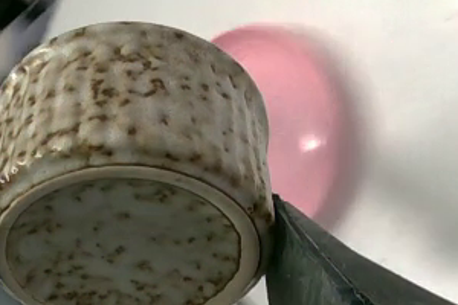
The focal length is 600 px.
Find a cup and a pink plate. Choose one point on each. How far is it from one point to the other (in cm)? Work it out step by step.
Cup: pixel (130, 171), depth ≈ 11.1 cm
Pink plate: pixel (298, 133), depth ≈ 49.6 cm
Offset across the image ≈ 12.7 cm
Depth offset = 49.6 − 11.1 = 38.5 cm
Total distance = √(offset across the image² + depth offset²) = √(12.7² + 38.5²) = 40.5 cm
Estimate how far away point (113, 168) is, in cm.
11.1
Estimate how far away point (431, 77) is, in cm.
41.9
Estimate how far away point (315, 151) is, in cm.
48.0
